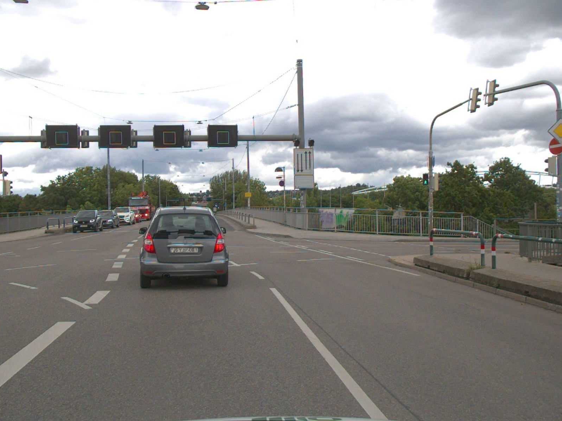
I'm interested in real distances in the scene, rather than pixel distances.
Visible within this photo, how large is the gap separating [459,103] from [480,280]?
16806 mm

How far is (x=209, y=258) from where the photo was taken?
10558 mm

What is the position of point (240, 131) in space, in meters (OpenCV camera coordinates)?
(-2.53, -4.66, 35.07)

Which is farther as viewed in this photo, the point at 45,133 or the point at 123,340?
the point at 45,133

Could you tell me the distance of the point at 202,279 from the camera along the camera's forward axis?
10.6 meters

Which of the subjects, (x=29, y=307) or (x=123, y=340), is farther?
(x=29, y=307)

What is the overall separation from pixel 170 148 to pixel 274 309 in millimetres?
27841

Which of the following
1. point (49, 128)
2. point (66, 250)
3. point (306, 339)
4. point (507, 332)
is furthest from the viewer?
point (49, 128)

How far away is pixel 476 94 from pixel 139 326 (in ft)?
72.1

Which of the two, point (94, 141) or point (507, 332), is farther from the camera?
point (94, 141)

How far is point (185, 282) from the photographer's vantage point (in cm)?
1200

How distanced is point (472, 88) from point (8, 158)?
25.9 metres

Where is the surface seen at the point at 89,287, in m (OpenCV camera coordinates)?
(-3.88, 1.48, 11.40)

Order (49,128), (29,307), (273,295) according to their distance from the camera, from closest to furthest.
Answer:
(29,307), (273,295), (49,128)

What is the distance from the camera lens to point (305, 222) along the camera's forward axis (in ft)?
112

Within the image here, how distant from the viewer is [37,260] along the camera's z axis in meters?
17.9

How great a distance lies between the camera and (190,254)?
10.6m

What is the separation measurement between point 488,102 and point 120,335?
22.1 metres

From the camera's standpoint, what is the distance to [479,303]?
9.43 metres

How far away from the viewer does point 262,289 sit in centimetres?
1105

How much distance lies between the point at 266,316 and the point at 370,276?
5.45 meters

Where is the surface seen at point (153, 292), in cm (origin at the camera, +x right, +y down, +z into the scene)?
(-241, 146, 1062)

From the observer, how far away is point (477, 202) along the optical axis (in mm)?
36389
